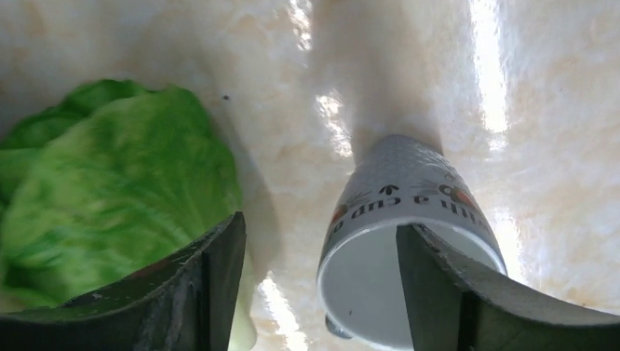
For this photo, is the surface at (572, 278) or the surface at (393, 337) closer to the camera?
The surface at (393, 337).
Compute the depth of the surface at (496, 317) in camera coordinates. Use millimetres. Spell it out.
Sixty-one millimetres.
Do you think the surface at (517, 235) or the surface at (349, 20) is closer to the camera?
The surface at (349, 20).
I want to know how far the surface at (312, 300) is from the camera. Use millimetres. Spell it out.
Two hundred eighty-two millimetres.
